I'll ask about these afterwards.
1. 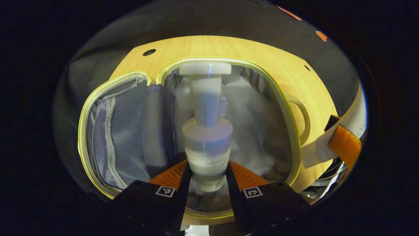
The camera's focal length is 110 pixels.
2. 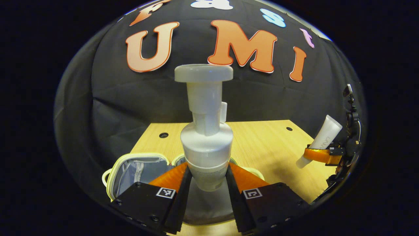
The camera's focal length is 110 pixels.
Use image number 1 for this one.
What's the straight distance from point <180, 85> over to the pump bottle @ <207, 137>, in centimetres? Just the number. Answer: 20.0
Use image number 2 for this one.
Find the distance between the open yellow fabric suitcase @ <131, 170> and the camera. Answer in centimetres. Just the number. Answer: 28.7
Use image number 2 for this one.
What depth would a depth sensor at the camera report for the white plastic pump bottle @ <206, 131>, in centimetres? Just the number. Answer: 8.6
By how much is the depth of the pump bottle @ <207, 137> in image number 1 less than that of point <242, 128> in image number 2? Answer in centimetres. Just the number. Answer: 59.6
